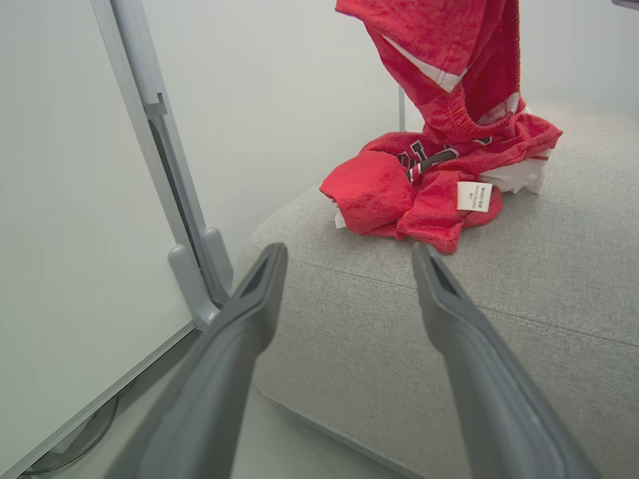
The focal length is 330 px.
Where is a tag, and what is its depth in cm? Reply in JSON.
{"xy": [473, 196], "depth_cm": 28.0}
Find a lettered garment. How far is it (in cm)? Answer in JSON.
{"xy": [420, 193], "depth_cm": 32.2}
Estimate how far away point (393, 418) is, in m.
0.318
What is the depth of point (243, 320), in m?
0.075
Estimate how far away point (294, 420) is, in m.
0.536
